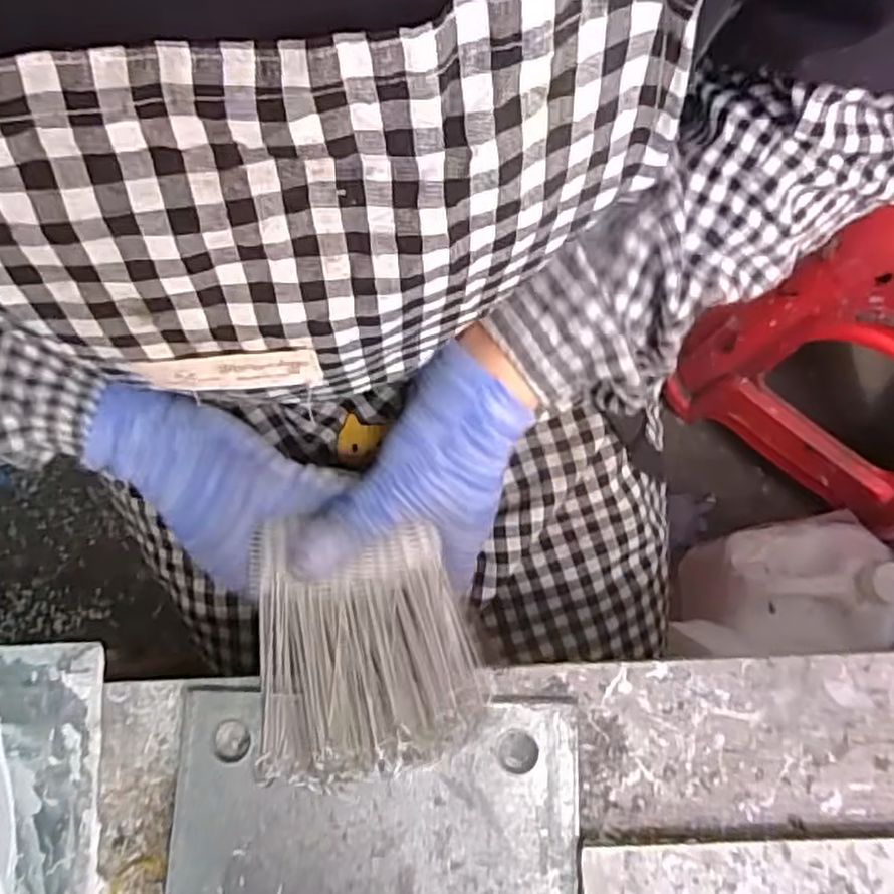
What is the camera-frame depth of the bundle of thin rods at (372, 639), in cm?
33.2
